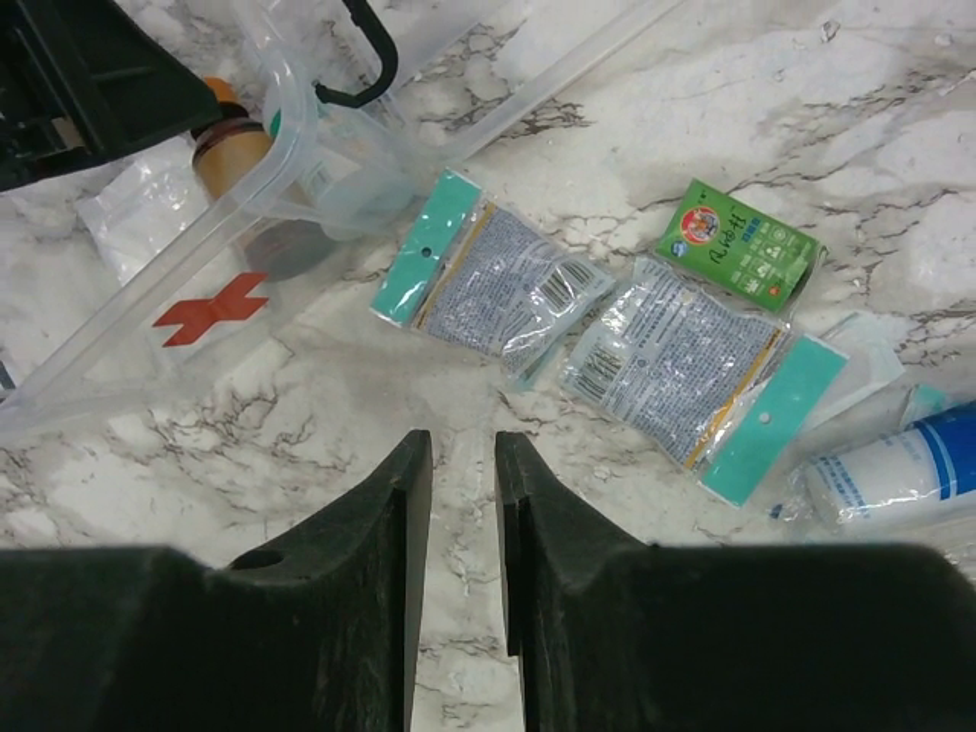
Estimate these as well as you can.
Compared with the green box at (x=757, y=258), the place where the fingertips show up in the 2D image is lower.
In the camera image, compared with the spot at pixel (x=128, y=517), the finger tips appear higher.
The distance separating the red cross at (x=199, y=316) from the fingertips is 0.168 metres.
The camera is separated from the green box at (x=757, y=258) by 0.239 metres.
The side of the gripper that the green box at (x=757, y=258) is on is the right.
